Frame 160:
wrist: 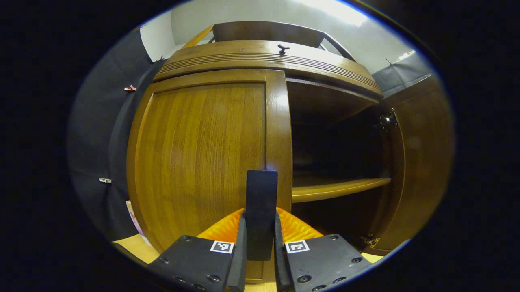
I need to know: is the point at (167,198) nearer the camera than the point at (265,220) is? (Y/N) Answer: N
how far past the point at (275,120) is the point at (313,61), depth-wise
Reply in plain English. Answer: My estimate is 3.0 cm.
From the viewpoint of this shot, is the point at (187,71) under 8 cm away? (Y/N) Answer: N
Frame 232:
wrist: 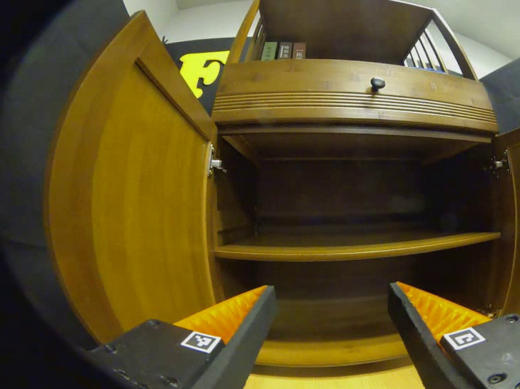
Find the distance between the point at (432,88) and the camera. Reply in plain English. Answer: It's 29.6 cm away.
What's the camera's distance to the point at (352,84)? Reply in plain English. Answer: Estimated at 33.3 cm.
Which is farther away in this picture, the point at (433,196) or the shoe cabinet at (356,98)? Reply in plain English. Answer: I think the point at (433,196).
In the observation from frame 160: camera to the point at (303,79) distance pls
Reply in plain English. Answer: The camera is 20.7 cm from the point at (303,79).
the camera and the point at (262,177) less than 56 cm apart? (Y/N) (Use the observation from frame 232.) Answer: N
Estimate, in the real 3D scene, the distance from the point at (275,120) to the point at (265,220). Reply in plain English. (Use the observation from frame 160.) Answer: Just about 14.1 cm.
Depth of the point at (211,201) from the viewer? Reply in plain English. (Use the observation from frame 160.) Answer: Somewhere near 15.3 cm.
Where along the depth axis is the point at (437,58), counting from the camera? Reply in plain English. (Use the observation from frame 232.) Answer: It's about 41.6 cm away.
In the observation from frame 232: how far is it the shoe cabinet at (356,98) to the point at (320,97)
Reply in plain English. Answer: Roughly 6.2 cm.
